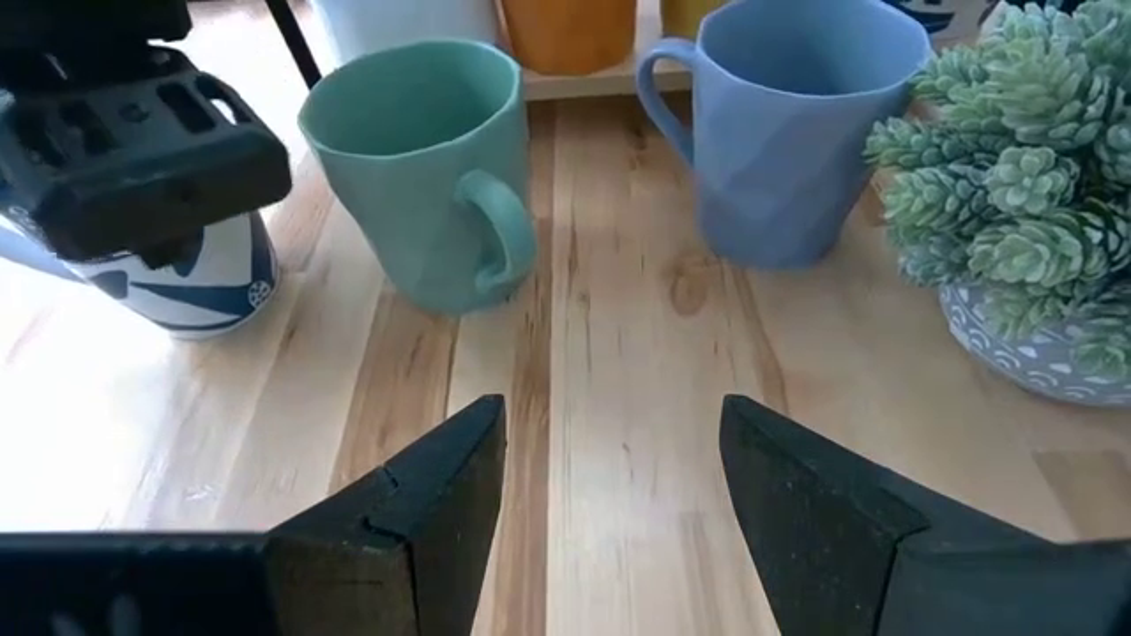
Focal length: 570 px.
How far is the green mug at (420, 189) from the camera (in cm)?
25.6
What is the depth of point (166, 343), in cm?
28.2
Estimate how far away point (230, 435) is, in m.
0.246
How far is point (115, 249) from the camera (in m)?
0.132
